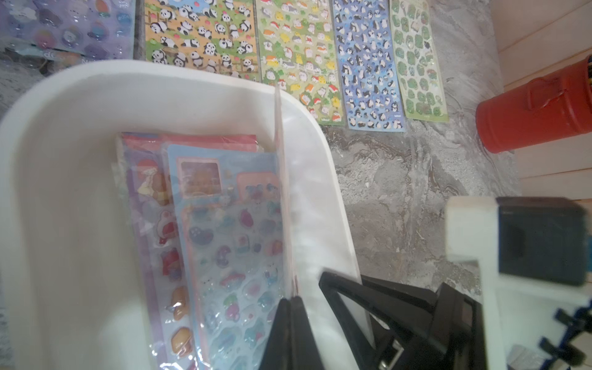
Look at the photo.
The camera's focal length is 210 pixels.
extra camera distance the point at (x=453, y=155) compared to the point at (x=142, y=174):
17.9 cm
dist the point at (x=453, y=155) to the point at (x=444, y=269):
15.9 cm
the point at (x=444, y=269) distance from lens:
28.1 cm
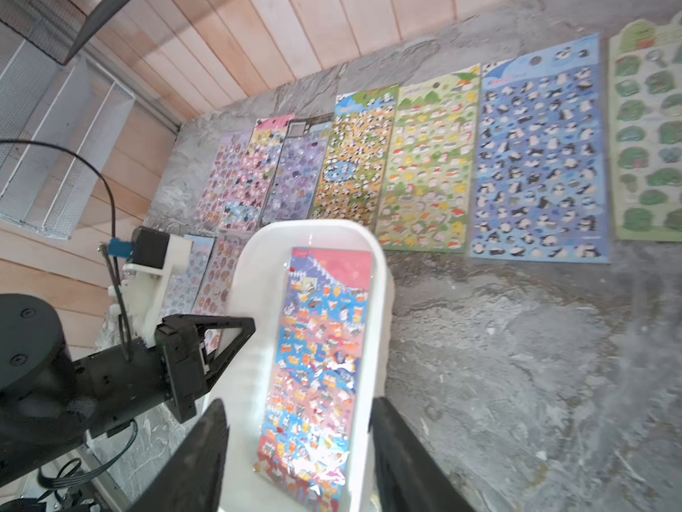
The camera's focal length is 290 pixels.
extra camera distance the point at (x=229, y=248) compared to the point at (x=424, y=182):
12.0 cm
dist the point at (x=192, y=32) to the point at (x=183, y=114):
26.3 cm
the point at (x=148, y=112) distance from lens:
68.7 cm
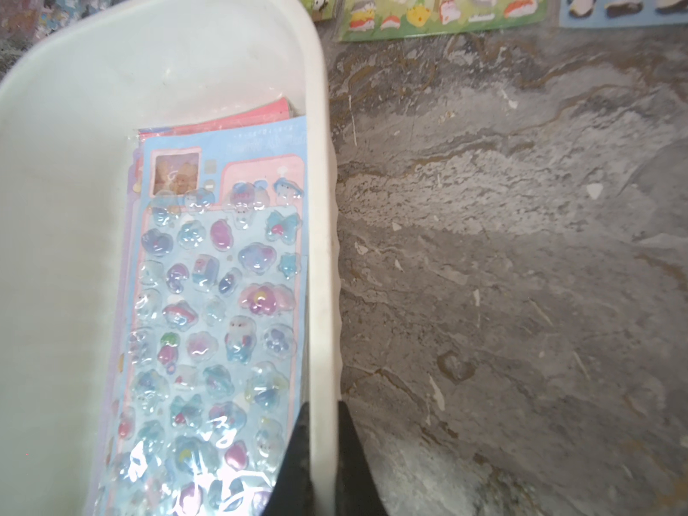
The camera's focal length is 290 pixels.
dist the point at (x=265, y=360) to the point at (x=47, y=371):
10.6 cm
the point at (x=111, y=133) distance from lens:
14.6 cm
